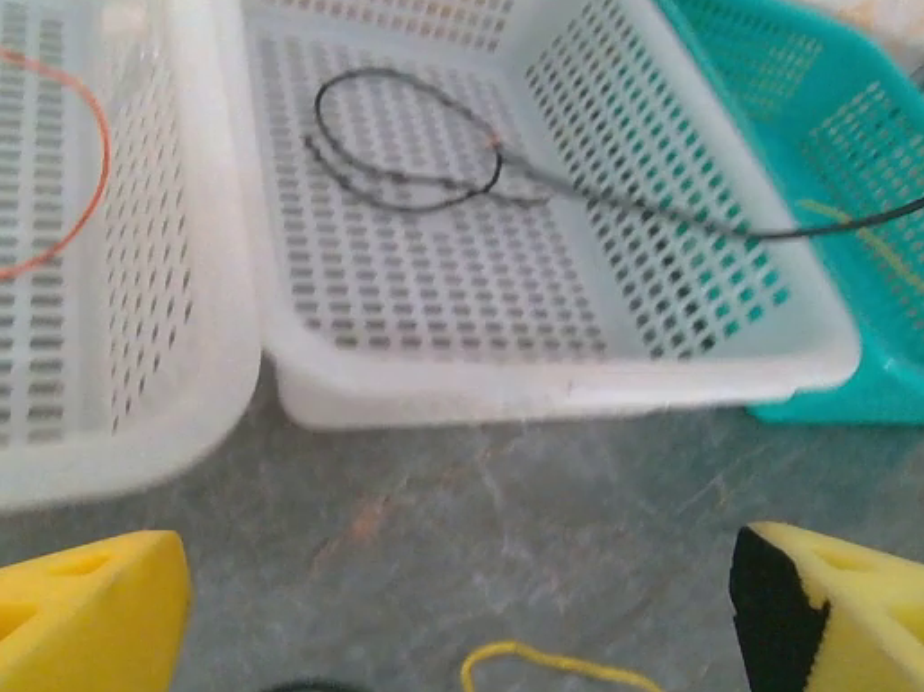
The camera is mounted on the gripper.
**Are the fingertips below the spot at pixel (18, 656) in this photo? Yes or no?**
No.

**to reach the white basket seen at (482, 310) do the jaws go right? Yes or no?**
yes

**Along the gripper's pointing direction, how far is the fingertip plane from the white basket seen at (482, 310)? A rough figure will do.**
10 in from the fingertips.

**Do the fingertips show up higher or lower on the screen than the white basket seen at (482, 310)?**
In the photo, the fingertips appear lower than the white basket seen at (482, 310).

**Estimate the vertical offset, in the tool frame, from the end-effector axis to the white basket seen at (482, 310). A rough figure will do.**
It's 4 in down.

